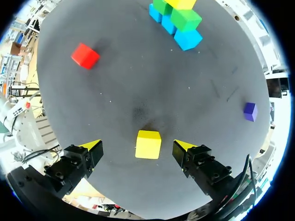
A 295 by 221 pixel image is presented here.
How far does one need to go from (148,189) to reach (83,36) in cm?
34.7

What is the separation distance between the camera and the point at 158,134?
128mm

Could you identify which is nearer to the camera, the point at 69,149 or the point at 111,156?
the point at 69,149

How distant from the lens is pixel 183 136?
13.7 centimetres

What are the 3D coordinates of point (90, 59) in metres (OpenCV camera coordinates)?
(-0.079, -0.075, 0.124)

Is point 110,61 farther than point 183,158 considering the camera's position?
Yes

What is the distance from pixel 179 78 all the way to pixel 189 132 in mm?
85

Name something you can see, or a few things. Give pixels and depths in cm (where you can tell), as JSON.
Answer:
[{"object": "red cube", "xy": [85, 56], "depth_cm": 10.9}, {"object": "purple cube", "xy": [249, 111]}, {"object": "pyramid", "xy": [185, 19]}]

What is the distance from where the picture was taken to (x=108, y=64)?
0.135 metres

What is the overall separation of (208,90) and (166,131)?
0.097 meters

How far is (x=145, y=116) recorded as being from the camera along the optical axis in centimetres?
13.8

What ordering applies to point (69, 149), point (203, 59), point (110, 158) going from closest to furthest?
point (69, 149) → point (203, 59) → point (110, 158)

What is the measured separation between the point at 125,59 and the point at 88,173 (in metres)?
0.151

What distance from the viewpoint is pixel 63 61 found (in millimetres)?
140

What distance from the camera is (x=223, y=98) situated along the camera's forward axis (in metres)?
0.126

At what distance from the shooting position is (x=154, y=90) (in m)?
0.134

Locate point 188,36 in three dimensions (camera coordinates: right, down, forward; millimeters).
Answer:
(65, -97, 96)

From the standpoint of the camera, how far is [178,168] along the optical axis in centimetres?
14.2
